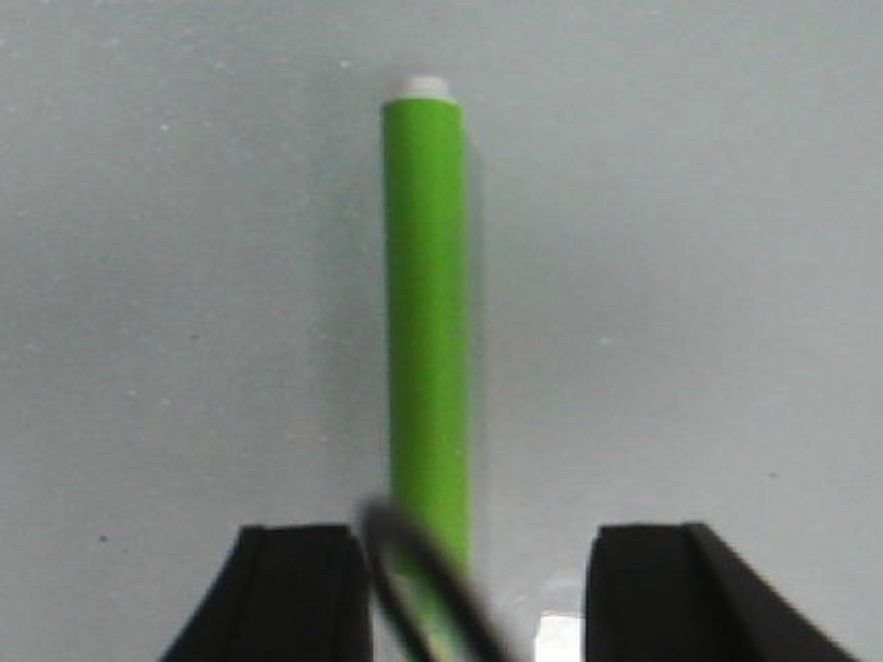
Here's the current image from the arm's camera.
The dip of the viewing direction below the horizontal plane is 88 deg.
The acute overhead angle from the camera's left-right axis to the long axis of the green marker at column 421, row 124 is 89 deg.
